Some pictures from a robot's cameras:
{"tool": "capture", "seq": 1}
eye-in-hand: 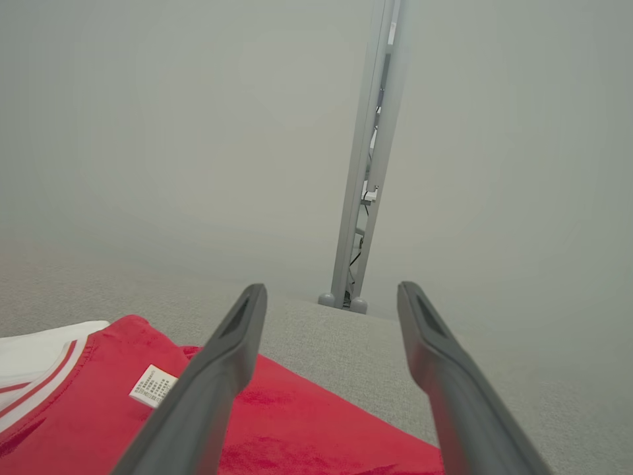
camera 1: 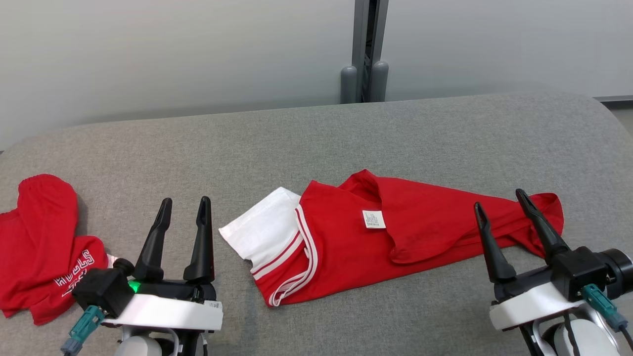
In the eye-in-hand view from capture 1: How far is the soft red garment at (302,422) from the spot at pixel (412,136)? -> approx. 53.2 centimeters
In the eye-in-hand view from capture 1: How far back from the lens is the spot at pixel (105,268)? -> approx. 47.9 centimeters
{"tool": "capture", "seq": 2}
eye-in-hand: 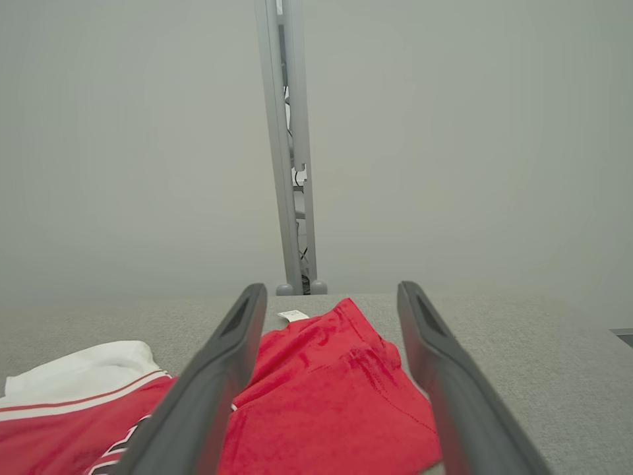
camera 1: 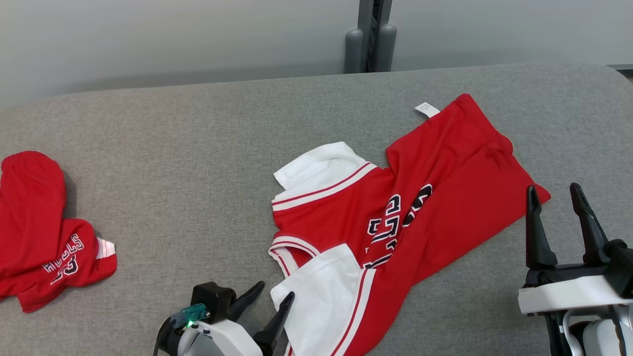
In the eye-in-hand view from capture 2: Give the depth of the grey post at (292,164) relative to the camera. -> approx. 65.9 centimeters
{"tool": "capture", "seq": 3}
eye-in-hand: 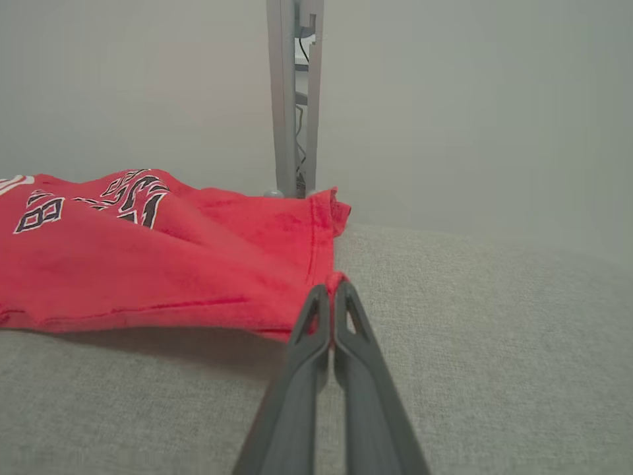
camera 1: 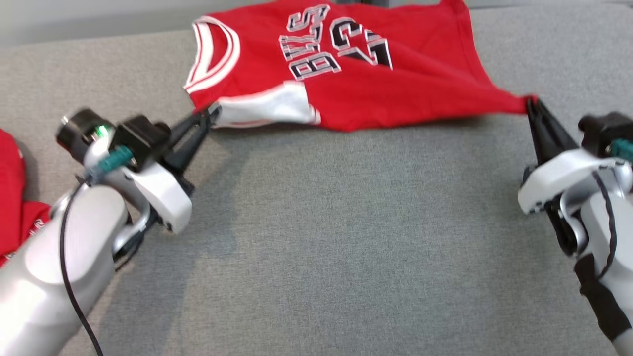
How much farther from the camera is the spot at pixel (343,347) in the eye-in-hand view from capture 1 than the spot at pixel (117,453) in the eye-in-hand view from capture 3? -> 22.4 centimeters
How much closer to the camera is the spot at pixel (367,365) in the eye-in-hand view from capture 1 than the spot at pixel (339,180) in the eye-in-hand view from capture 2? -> 31.9 centimeters
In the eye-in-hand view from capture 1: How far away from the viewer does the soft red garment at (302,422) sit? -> approx. 25.5 centimeters
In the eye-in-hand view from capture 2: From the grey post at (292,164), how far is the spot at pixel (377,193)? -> approx. 18.1 centimeters
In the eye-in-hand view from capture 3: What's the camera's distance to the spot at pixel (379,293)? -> approx. 23.9 centimeters
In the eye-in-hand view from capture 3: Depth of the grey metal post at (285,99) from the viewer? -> approx. 50.8 centimeters
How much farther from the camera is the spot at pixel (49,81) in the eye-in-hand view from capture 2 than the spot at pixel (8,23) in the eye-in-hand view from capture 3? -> 11.8 centimeters
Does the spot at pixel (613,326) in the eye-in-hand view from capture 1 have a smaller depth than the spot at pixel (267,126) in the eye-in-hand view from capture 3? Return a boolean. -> false
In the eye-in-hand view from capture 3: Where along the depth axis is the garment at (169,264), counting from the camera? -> approx. 18.0 centimeters
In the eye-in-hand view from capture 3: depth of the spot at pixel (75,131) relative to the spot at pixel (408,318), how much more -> approx. 34.9 centimeters
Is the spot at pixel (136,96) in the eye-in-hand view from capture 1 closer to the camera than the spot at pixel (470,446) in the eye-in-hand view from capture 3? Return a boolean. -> false
